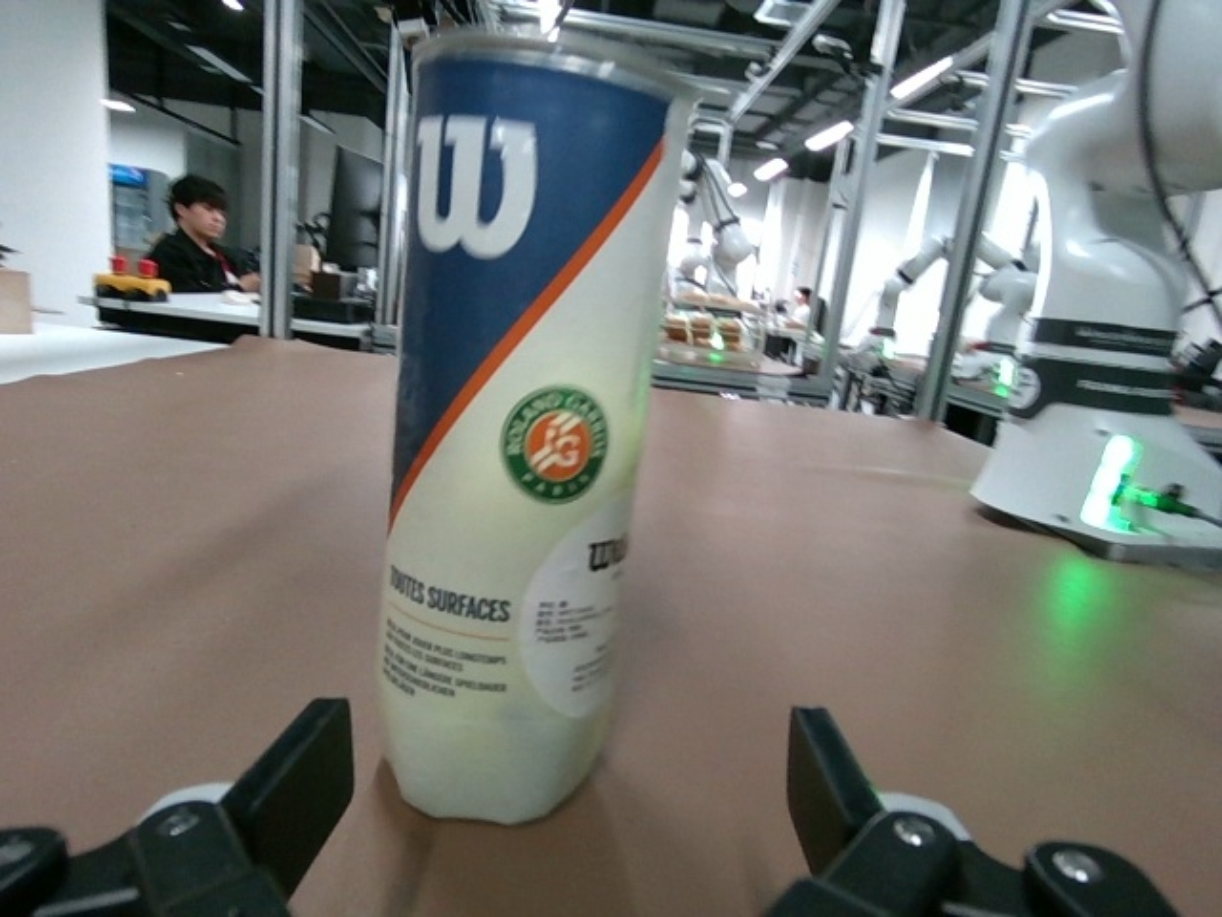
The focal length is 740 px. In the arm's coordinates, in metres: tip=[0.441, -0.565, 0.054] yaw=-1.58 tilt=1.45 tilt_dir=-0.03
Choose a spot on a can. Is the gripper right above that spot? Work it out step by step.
Can: at (520, 430)
Going straight down, the gripper lands: below the picture
Offset right in the picture: about -0.020 m
Offset up in the picture: about 0.035 m
Picture right, in the arm's axes = (cos(yaw), sin(yaw)) = (cos(-1.58), sin(-1.58)) = (-0.009, -1.000)
Picture up, in the arm's axes = (-sin(yaw), cos(yaw)) = (1.000, -0.009)
Move = offset right * picture right + offset up * picture up = -0.020 * (-0.009, -1.000) + 0.035 * (1.000, -0.009) = (0.035, 0.020) m
New position = tip + move = (0.441, -0.565) + (0.035, 0.020) = (0.476, -0.545) m
Length of the move = sqrt(0.035^2 + 0.020^2) = 0.040 m
Lined up (within 0.02 m)? 0.040 >= 0.02, so no
